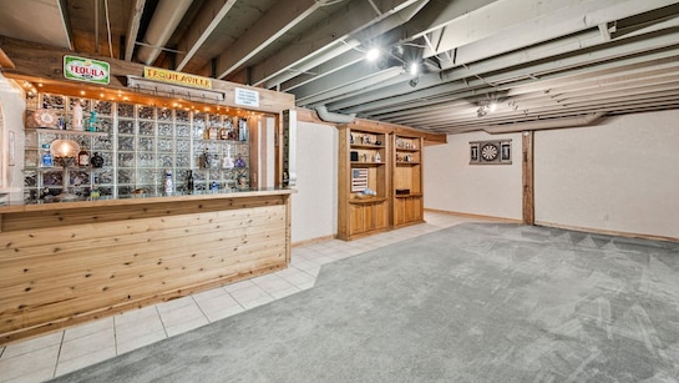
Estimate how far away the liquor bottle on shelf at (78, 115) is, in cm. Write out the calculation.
Endpoints: (77, 100), (77, 130)
Real size ≈ 33.8 cm
Apparent size = 130 - 100 = 30 px
Focal length ≈ 280 px
Depth = focal length * real size / apparent size = 280 * 33.8 / 30 = 315.5 cm
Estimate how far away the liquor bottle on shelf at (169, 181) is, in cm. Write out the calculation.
Endpoints: (168, 170), (168, 195)
Real size ≈ 33.6 cm
Apparent size = 195 - 170 = 25 px
Depth = focal length * real size / apparent size = 280 * 33.6 / 25 = 376.3 cm
